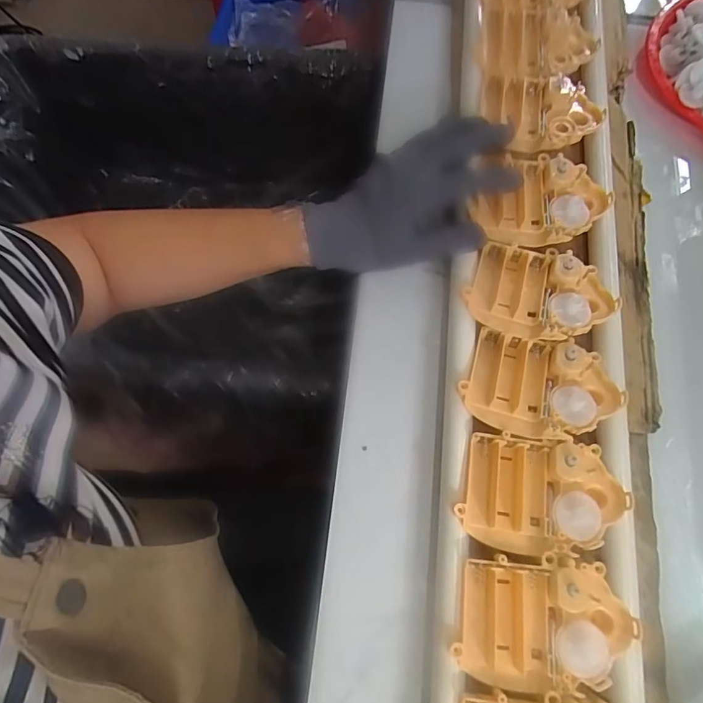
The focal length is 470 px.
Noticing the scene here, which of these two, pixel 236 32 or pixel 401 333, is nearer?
pixel 401 333

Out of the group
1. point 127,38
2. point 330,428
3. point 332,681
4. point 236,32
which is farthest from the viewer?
point 236,32

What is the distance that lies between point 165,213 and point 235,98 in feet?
1.057

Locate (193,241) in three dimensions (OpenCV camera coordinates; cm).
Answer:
(-11.8, -8.4, 36.5)

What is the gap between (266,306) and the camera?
2.308ft

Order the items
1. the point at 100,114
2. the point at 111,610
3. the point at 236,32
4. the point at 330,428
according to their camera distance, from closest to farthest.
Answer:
1. the point at 111,610
2. the point at 330,428
3. the point at 100,114
4. the point at 236,32

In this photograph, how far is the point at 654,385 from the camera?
0.336 m

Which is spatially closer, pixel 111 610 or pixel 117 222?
pixel 111 610

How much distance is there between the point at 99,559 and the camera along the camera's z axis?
227 millimetres

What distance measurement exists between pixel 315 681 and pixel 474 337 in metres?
0.243

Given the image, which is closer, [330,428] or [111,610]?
[111,610]

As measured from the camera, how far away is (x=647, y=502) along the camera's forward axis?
1.017 feet

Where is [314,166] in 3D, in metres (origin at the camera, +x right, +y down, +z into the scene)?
(-0.052, -0.270, 0.693)

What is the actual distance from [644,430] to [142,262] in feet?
1.285

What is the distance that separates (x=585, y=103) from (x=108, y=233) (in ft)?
1.287

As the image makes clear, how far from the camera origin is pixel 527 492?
0.970 ft

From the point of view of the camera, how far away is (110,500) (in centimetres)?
28.6

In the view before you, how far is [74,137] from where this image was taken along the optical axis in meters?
0.699

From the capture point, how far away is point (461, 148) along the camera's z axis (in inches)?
13.60

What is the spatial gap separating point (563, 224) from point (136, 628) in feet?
1.198

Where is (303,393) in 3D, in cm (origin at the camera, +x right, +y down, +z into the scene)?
(-4.2, 3.8, 43.5)

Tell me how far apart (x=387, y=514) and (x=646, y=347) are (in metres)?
0.232

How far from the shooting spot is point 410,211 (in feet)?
1.157
